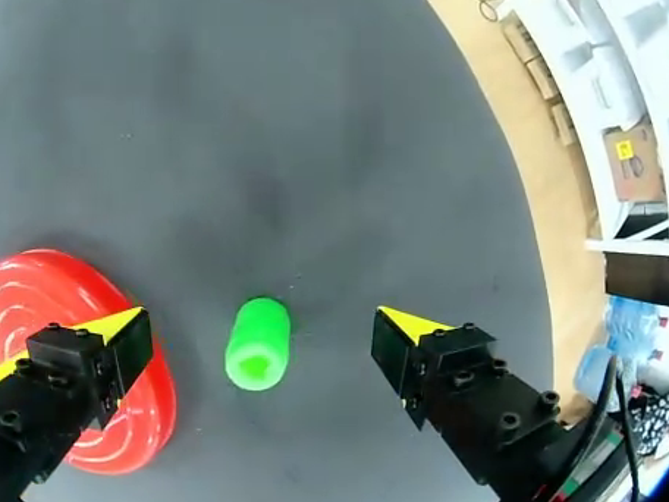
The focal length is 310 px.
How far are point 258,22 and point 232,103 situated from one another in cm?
5.7

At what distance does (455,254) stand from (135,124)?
204mm

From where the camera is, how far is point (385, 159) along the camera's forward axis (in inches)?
6.52

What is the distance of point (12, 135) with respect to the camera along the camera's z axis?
118 millimetres

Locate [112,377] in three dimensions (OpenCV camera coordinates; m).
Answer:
(-0.059, 0.039, 0.066)

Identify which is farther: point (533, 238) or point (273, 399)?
point (533, 238)

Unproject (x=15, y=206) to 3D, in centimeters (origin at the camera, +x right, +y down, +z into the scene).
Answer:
(-21.4, -2.1, 12.5)

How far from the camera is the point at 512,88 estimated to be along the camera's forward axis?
96.4 centimetres

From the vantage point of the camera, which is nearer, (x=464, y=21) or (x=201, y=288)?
(x=201, y=288)

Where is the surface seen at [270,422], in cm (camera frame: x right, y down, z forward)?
(-3.4, 10.9, 17.1)

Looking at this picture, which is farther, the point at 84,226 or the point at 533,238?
the point at 533,238

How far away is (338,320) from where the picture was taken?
17.0cm

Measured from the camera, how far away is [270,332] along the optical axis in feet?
0.404

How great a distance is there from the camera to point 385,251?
0.171 m

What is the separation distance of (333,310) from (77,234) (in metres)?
0.159

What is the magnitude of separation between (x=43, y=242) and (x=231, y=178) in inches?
5.38

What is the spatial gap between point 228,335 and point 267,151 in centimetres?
10.3

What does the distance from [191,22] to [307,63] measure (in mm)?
80

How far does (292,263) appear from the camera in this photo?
16.3 centimetres

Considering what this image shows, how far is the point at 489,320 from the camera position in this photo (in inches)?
7.46

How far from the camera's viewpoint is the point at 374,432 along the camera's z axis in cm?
18.4
